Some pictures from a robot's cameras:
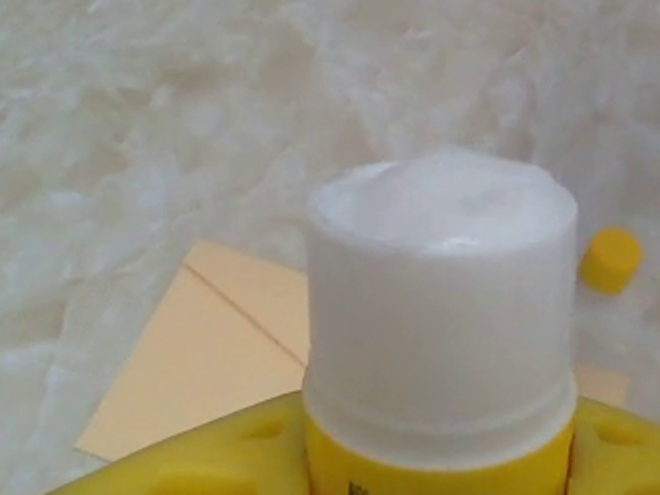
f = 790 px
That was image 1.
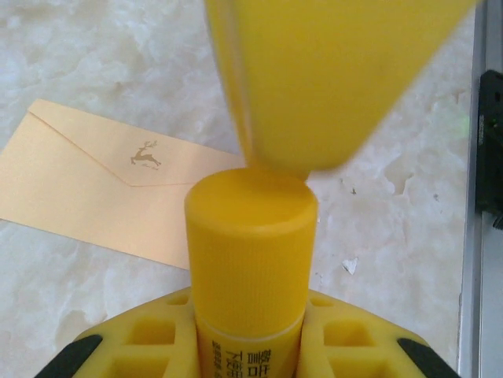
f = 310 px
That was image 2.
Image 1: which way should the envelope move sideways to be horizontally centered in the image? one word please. Right.
